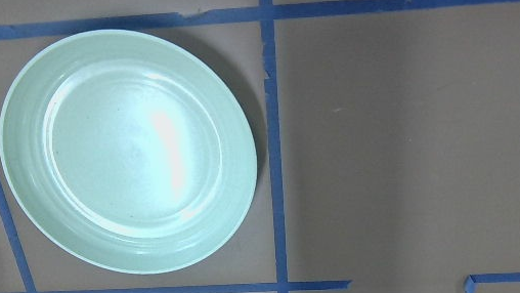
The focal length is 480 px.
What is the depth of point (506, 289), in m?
0.433
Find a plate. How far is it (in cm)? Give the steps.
Position in the image: (128, 155)
Endpoints: (16, 77), (238, 225)
Size in the image = √((238 − 16)² + (225 − 77)²) = 267 px
True size ≈ 19.4 cm
Depth = focal length × true size / size in the image = 480 × 19.4 / 267 = 34.9 cm
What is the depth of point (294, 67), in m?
0.354
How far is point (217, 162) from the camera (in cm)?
38.0
